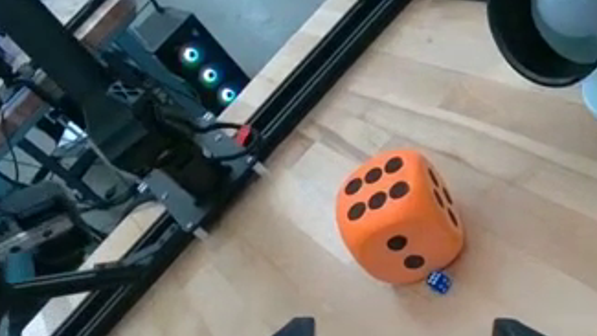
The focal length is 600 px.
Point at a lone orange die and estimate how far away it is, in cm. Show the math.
Pixel: (401, 215)
Endpoints: (365, 160), (427, 275)
Span in pixels = sqrt((427 - 365)^2 + (275 - 160)^2) = 131 px
Real span ≈ 10.7 cm
Depth = focal length * real span / span in pixels = 600 * 10.7 / 131 = 49.0 cm
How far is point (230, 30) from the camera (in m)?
3.528
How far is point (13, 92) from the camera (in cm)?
175.8
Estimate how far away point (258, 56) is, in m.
3.103
